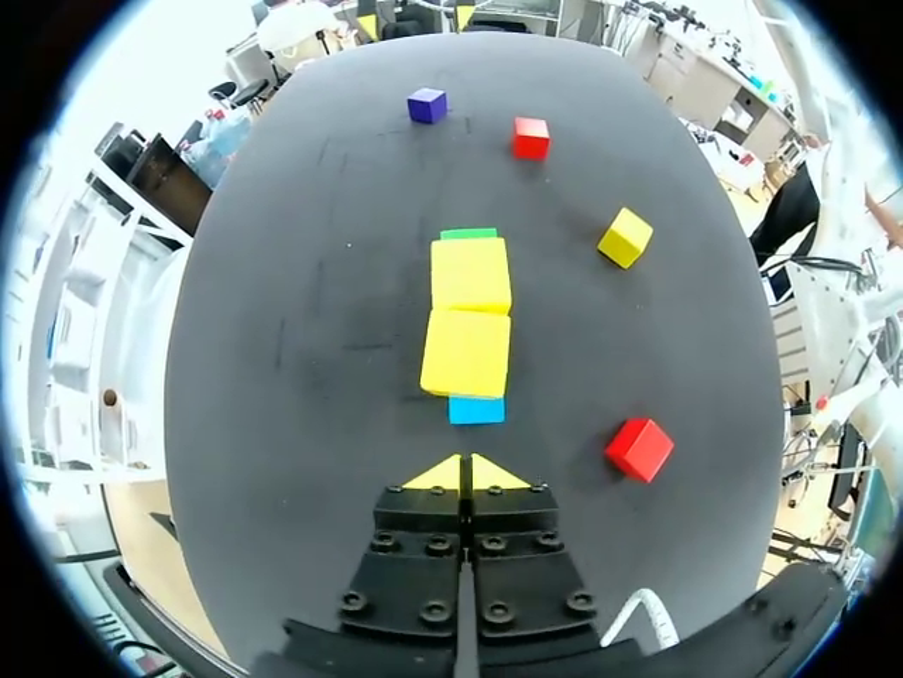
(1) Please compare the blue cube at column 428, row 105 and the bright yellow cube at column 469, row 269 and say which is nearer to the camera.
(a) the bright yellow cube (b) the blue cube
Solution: (a)
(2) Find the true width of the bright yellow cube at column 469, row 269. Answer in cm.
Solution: 3.1 cm
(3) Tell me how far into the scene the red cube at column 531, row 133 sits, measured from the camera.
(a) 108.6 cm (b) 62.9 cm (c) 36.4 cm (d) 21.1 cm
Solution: (d)
